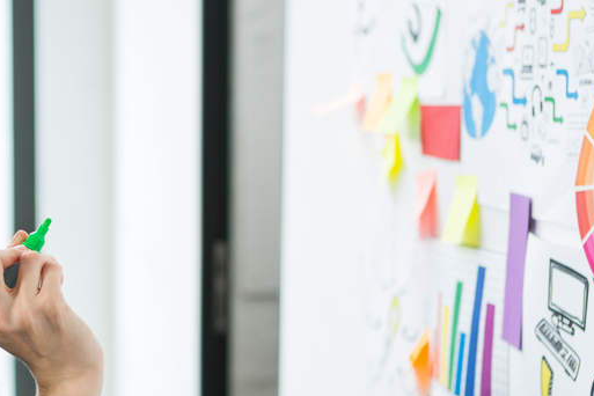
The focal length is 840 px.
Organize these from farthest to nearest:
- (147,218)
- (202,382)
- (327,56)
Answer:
(147,218) → (202,382) → (327,56)

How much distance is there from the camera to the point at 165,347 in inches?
86.5

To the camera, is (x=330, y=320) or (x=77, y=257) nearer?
(x=330, y=320)

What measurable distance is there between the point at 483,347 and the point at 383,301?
0.22 m

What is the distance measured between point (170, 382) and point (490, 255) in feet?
4.74

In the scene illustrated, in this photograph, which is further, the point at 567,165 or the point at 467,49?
the point at 467,49

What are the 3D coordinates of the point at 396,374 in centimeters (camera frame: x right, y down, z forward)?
(12, 22, 105)

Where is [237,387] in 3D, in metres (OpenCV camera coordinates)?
(-0.19, 0.62, 2.74)

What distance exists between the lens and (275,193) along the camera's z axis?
2.70 metres

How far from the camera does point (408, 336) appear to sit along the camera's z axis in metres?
1.02

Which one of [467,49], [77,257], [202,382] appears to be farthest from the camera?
[77,257]

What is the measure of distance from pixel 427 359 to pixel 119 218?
191 centimetres

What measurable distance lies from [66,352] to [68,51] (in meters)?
2.14

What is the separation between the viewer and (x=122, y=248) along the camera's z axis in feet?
8.86

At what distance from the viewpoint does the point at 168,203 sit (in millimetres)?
2133

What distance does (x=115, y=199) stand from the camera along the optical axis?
9.24 ft

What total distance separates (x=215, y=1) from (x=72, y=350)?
128 cm

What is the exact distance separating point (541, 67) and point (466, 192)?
6.7 inches

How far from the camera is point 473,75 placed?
2.92 feet

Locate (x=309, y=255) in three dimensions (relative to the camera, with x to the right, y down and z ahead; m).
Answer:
(0.02, 0.09, 1.32)

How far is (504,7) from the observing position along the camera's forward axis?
83cm

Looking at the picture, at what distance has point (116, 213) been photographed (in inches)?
110

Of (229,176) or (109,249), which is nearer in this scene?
(229,176)
